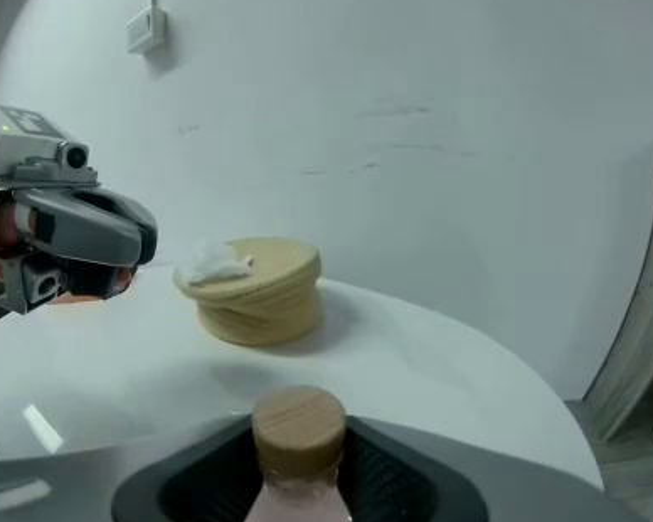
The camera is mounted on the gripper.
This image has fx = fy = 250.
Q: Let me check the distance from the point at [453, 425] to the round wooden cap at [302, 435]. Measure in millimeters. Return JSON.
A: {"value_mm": 166}
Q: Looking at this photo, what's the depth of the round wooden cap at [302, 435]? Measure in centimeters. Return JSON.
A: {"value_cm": 7.5}
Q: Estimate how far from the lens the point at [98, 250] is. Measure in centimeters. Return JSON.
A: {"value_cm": 12.1}
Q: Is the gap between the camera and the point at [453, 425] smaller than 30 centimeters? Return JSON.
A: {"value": true}
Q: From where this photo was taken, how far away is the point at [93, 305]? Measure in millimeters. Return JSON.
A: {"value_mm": 440}
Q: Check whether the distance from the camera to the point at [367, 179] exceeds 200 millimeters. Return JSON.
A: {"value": true}
